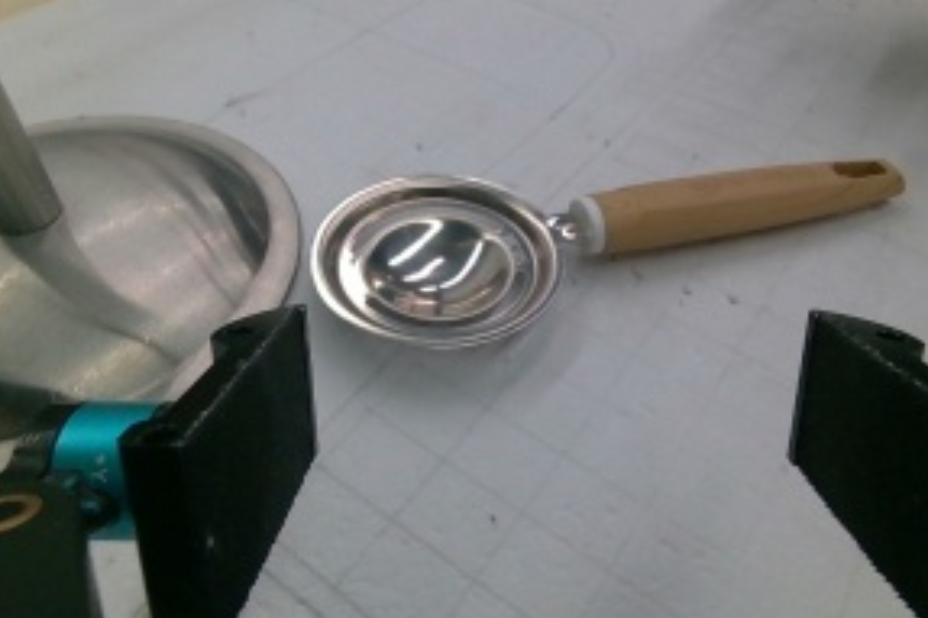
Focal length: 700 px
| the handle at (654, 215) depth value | 0.22 m |
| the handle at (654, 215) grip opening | 0.02 m |
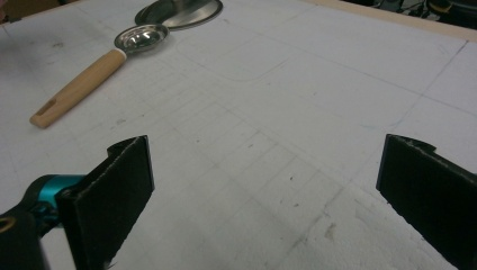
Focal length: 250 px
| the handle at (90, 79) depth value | 0.26 m |
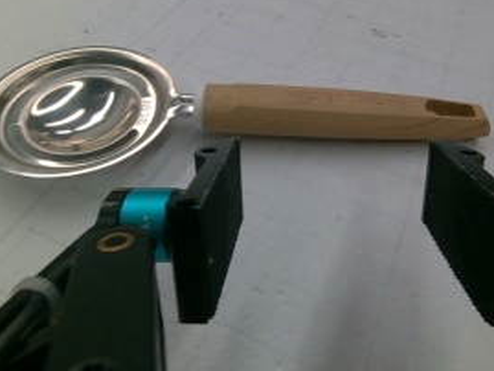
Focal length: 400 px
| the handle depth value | 0.16 m |
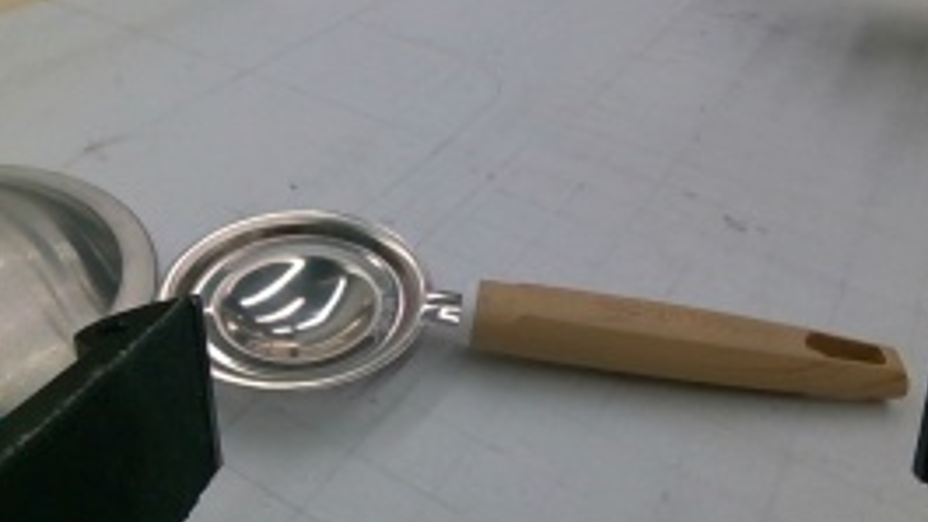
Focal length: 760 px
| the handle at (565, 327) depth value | 0.20 m |
